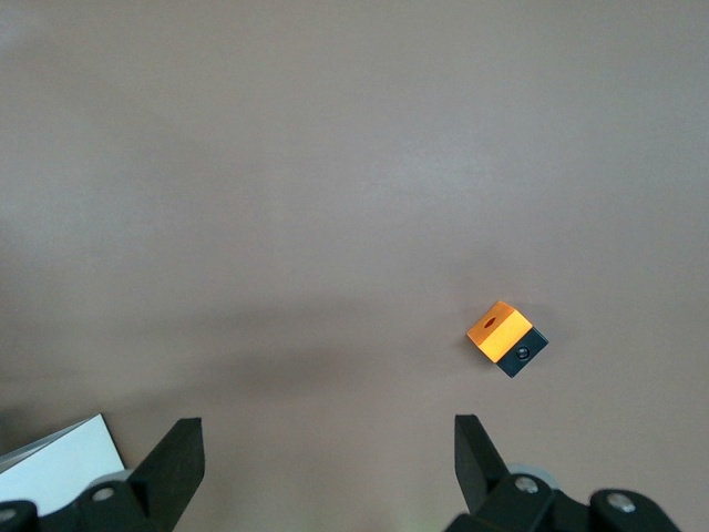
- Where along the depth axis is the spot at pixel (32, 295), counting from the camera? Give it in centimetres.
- Its depth is about 66.6 cm.
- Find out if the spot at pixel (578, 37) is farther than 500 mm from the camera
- Yes
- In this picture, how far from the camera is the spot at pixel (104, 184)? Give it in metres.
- Around 0.647 m.
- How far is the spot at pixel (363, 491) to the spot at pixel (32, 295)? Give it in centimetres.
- Approximately 60.9 cm.
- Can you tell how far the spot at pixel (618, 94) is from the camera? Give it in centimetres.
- Roughly 61.0 cm from the viewpoint.
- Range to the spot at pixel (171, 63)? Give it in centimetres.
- Depth: 62.5 cm.
